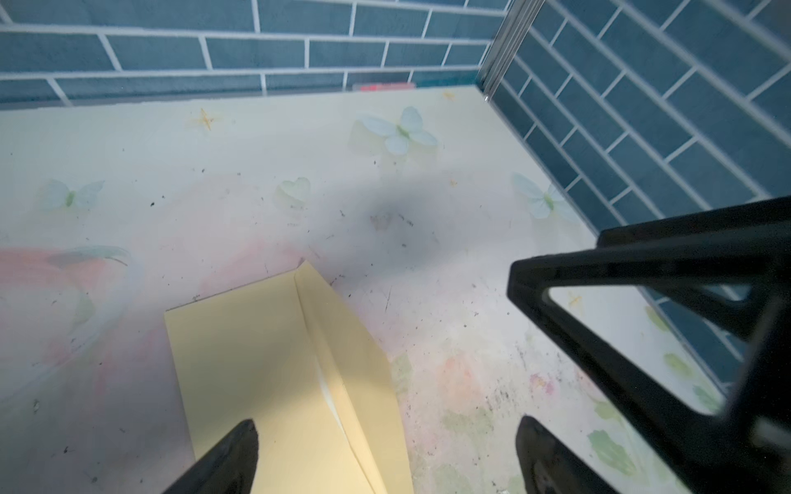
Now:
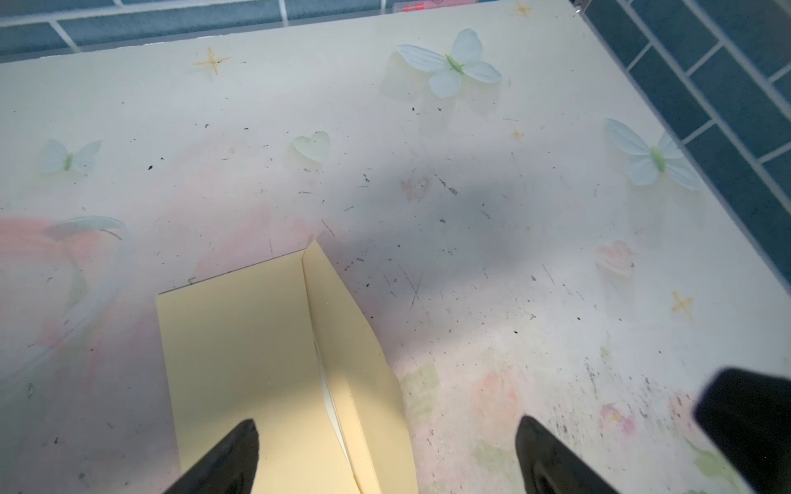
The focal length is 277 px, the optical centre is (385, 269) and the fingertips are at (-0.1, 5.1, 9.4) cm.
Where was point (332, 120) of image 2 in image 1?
[311, 169]
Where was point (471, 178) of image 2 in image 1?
[422, 214]
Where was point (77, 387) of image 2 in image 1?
[86, 398]
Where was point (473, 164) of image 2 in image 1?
[423, 203]
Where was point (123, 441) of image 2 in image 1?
[137, 442]
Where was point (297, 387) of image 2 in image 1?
[298, 381]
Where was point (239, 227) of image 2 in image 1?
[238, 253]
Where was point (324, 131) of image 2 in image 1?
[305, 177]
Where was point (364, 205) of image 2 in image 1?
[342, 234]
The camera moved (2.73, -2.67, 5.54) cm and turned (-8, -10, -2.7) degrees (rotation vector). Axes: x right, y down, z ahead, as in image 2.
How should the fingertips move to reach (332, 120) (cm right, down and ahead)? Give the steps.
In image 1: (311, 169)
Lens distortion: small
Corrected for the turn = (311, 169) rotated by (8, 10, 2.7) degrees = (364, 124)
Parallax in x = 364 - 332 = 32 px
Pixels from centre = 364 - 385 = -21 px
Depth = (focal length * move right - pixels from centre * move ahead) / parallax = (277 * 2.73 - (-21) * 5.54) / 32 = (756.21 - (-116.34)) / 32 = 872.55 / 32 = 27.3 cm
Right of the camera ~ -5.2 cm
Down from the camera ~ -13.8 cm
Offset = (right, down, depth) - fingertips = (-5.2, -13.8, 27.3) - (-0.1, 5.1, 9.4) = (-5.1, -18.9, 17.9) cm
If I closed now, would that point be between the fingertips? no
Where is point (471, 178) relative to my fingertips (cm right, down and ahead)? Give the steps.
In image 1: (422, 214)
Lens distortion: small
Corrected for the turn = (422, 214) rotated by (8, 10, 2.7) degrees = (479, 172)
Parallax in x = 479 - 471 = 8 px, too small to triangulate
Depth ~ 26.8 cm
Right of the camera ~ 8.3 cm
Down from the camera ~ -8.2 cm
Offset = (right, down, depth) - fingertips = (8.3, -8.2, 26.8) - (-0.1, 5.1, 9.4) = (8.4, -13.3, 17.4) cm
If I closed now, would that point be between the fingertips? no
